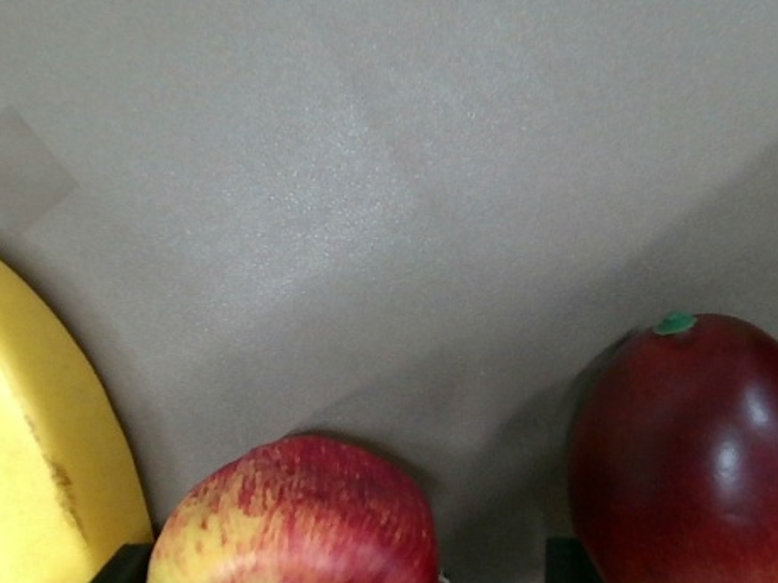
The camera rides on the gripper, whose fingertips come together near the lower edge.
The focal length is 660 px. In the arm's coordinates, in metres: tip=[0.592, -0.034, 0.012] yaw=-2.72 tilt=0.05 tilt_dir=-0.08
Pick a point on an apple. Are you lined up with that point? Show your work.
Apple: at (294, 580)
Going straight down, the gripper lands at: (355, 555)
Gap right in the picture ≈ -0.009 m
Gap up in the picture ≈ 0.009 m, ignoring height (the point only appears below the landing spot because of the viewpoint)
Picture right, in the arm's axes = (cos(yaw), sin(yaw)) = (cos(-2.72), sin(-2.72)) = (-0.912, -0.409)
Picture up, in the arm's axes = (-sin(yaw), cos(yaw)) = (0.409, -0.912)
Move = gap right × picture right + gap up × picture up = -0.009 × (-0.912, -0.409) + 0.009 × (0.409, -0.912) = (0.012, -0.005) m
Goal = tip + move = (0.592, -0.034) + (0.012, -0.005) = (0.604, -0.039) m
Distance to move = √(0.012² + (-0.005)²) = 0.013 m
Lined up (within 0.02 m)? 0.013 < 0.02, so yes
